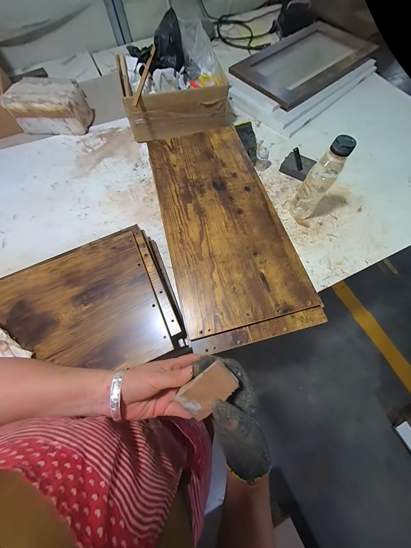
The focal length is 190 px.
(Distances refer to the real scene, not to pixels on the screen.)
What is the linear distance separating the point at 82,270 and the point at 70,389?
0.245 m

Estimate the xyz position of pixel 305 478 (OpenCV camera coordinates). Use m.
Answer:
(0.507, 1.041, 0.984)

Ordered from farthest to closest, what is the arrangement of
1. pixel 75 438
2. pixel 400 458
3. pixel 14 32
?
pixel 400 458 → pixel 14 32 → pixel 75 438

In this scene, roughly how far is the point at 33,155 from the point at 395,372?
203.0 centimetres

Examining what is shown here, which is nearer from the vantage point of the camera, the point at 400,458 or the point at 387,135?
the point at 387,135

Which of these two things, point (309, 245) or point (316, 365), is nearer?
point (309, 245)

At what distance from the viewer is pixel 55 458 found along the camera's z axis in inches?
6.76

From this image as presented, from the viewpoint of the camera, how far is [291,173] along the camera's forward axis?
60.1 cm

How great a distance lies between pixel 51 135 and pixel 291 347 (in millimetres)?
1655

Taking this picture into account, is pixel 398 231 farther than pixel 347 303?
No

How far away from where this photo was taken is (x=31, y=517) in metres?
0.151

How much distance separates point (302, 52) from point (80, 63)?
96.4 centimetres

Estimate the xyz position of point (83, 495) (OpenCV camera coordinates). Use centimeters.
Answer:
(-10.3, 18.7, 16.3)

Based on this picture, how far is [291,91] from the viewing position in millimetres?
692

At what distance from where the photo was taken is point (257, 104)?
70.6cm

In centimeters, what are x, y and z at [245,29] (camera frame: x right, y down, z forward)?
(19.8, -122.0, 96.7)

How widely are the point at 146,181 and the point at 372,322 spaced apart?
155.8cm

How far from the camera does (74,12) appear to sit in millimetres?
795

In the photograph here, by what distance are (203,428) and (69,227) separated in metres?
0.683

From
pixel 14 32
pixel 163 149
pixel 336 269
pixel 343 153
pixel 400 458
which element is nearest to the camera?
pixel 343 153

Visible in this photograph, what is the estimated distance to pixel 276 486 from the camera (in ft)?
3.314

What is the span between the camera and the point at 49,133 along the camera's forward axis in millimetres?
698

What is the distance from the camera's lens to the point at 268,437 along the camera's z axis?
111.0 cm
